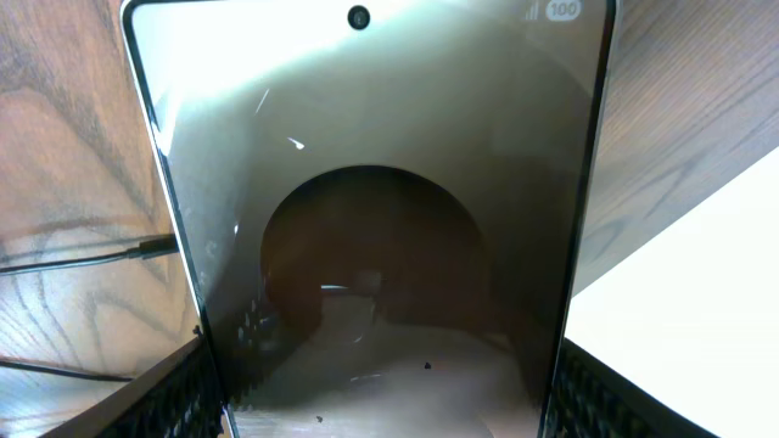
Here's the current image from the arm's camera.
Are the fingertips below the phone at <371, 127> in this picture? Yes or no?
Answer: yes
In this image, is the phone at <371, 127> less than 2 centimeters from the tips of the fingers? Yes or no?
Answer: no
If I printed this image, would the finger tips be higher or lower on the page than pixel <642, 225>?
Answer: lower
